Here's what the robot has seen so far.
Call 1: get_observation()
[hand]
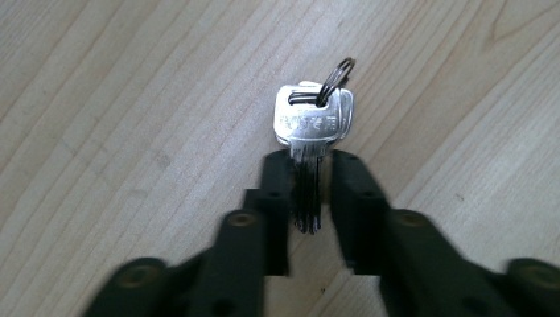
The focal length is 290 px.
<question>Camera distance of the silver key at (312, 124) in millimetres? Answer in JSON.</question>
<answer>{"result_mm": 91}</answer>
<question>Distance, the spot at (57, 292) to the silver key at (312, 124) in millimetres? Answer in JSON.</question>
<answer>{"result_mm": 123}</answer>
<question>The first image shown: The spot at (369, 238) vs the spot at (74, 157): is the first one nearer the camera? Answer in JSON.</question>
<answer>{"result": true}</answer>
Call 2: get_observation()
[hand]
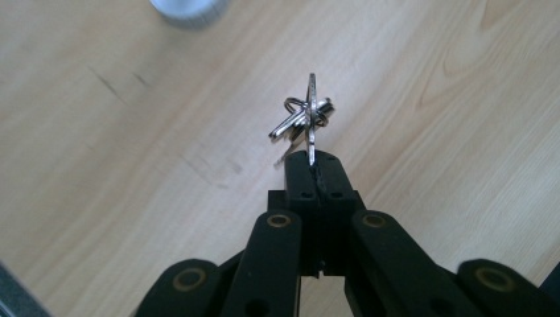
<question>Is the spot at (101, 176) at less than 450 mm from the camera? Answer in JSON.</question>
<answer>{"result": true}</answer>
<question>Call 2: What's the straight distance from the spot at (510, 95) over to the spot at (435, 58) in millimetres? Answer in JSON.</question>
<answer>{"result_mm": 58}</answer>
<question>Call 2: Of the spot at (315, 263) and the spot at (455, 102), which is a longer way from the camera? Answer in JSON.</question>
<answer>{"result": "spot at (455, 102)"}</answer>
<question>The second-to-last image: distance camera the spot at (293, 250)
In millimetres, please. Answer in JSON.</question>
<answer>{"result_mm": 112}</answer>
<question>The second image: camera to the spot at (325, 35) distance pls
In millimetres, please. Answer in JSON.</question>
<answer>{"result_mm": 220}</answer>
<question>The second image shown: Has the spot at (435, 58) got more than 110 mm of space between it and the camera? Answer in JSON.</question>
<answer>{"result": true}</answer>
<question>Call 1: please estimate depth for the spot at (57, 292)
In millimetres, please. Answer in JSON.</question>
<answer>{"result_mm": 116}</answer>
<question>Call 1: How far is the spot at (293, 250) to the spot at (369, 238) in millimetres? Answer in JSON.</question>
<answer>{"result_mm": 43}</answer>
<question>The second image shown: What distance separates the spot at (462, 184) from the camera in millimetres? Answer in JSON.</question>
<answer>{"result_mm": 199}</answer>
